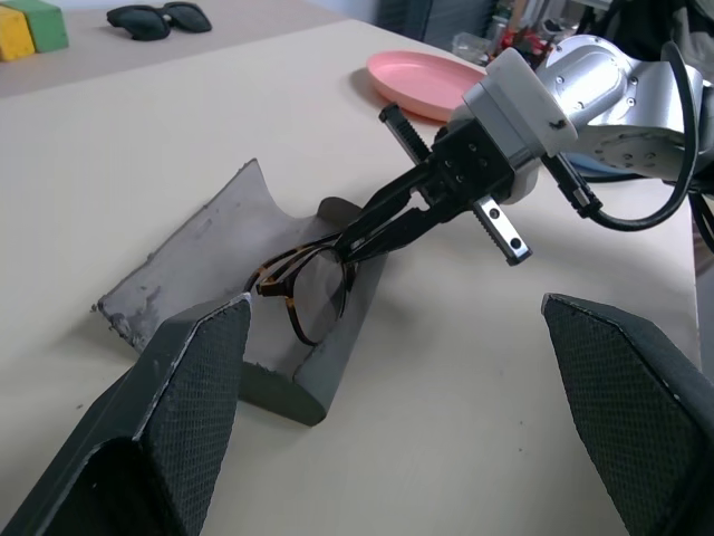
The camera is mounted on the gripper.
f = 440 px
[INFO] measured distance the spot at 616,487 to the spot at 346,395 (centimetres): 16.3
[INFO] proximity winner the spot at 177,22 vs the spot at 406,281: spot at 406,281
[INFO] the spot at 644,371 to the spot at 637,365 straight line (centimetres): 0.2
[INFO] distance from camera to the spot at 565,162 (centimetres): 22.9
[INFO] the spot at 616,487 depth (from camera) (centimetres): 7.3
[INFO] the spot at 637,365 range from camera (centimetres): 6.9
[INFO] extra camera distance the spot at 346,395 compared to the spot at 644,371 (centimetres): 15.9
